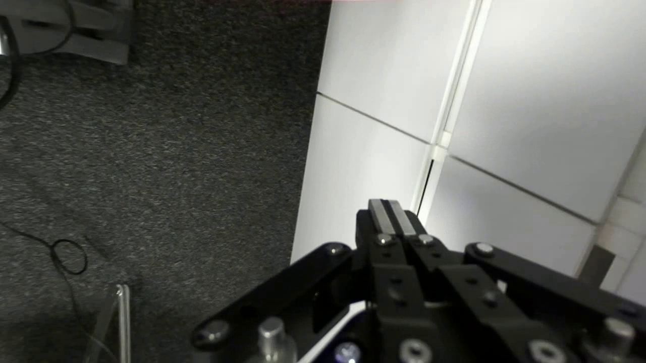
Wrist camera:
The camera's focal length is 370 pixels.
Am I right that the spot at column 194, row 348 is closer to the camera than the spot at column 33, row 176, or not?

Yes.

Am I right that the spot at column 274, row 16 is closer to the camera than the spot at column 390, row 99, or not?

No.

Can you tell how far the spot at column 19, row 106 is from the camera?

0.89 m.

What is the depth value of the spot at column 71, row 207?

1.02 m.

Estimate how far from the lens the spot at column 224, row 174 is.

1.13 m.

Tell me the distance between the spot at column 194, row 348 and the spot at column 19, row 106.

1.10 m.

